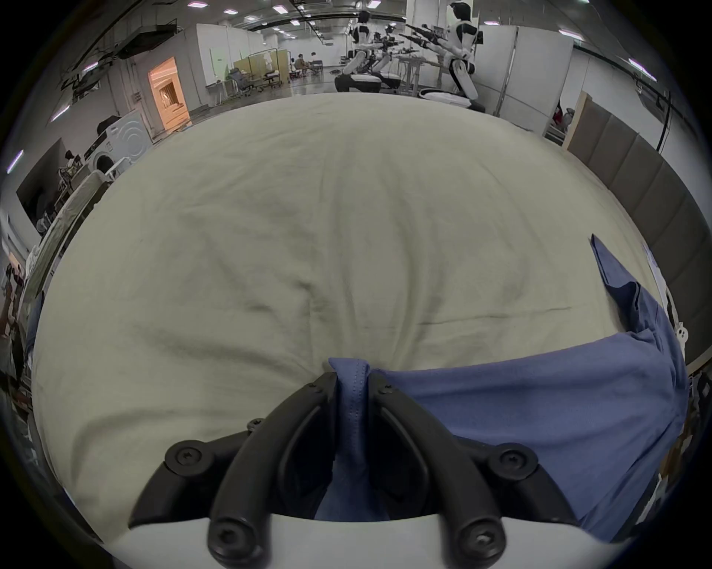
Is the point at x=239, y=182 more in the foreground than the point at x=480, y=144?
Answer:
yes
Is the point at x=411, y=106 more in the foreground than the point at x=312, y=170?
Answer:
no
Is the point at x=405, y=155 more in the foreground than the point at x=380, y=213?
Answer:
no
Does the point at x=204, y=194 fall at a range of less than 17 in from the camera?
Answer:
yes
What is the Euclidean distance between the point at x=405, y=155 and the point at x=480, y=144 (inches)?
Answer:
7.6 in
